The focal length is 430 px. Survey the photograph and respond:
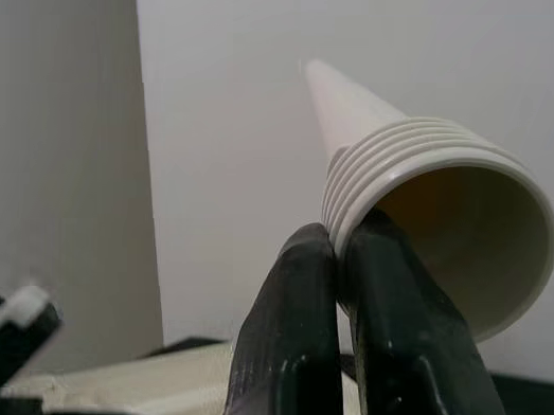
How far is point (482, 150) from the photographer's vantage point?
3.19 inches

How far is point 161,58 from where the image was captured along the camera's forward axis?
808 millimetres

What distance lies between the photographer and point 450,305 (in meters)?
0.064

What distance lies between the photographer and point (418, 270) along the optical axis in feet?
0.220

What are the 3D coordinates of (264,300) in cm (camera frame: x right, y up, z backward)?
(-0.2, -1.5, -6.8)

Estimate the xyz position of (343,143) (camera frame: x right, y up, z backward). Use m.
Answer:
(0.017, 0.017, -0.109)

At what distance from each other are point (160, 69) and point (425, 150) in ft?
2.646

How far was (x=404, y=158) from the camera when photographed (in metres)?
0.084

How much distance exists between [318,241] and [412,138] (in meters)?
0.032

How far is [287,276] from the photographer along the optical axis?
7.0cm

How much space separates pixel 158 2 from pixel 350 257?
86.8 cm

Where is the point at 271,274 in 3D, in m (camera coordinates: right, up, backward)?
(-0.001, -0.011, -0.073)

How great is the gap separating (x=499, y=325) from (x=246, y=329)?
0.059 m

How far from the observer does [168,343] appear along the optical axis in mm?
768

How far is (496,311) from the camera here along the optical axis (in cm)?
9.4

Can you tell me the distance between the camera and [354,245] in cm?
7.5

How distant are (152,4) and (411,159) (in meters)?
0.862
